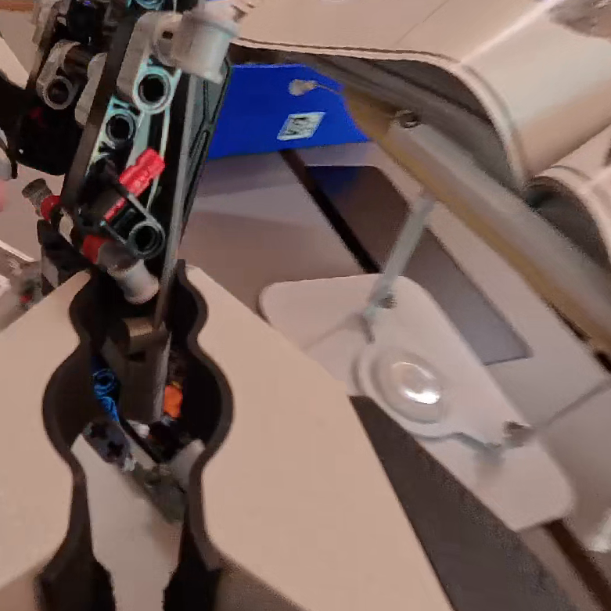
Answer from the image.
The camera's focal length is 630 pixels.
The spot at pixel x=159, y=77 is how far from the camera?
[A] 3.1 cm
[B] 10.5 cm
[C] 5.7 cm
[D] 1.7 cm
B

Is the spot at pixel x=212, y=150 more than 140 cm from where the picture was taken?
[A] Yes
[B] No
B

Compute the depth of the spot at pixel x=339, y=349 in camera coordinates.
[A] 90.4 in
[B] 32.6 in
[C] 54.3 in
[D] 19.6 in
D

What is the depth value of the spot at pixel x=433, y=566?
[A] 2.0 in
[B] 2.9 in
B

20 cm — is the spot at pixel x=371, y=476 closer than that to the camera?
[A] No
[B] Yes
B

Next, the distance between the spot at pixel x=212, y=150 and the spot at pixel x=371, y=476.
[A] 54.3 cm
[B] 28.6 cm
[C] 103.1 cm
A

